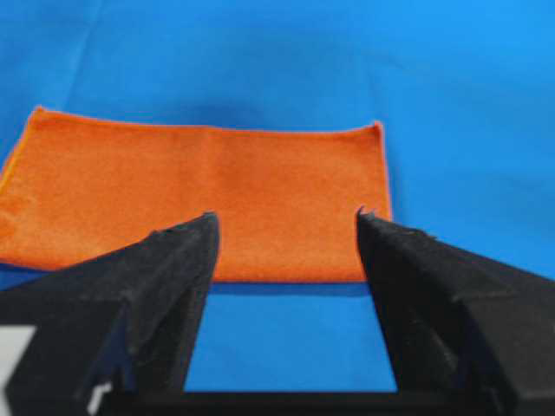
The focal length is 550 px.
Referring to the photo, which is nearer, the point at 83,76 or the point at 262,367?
the point at 262,367

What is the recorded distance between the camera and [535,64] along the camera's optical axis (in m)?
0.548

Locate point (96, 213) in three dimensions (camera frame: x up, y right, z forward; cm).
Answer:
(-0.7, -12.7, 40.9)

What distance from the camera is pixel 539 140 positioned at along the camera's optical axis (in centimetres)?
48.2

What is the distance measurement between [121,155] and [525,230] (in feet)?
1.054

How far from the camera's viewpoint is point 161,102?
19.22 inches

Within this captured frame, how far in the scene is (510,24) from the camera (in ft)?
1.928

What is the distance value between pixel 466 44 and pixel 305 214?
285 millimetres

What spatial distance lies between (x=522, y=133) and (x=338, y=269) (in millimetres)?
229

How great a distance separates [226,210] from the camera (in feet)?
1.356

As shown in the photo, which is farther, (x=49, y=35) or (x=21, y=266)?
(x=49, y=35)

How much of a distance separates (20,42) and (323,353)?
1.351ft

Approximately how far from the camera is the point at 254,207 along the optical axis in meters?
0.416

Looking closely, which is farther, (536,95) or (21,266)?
(536,95)

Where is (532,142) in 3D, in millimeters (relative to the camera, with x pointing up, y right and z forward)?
(54, 232, 480)

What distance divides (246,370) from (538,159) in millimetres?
308

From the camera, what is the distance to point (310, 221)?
410mm

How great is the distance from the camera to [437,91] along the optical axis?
0.515 m

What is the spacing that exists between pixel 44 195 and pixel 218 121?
155 mm

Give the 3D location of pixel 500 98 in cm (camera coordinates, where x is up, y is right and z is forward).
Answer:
(9.9, 21.8, 51.4)

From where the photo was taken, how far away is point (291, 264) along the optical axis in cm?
38.7
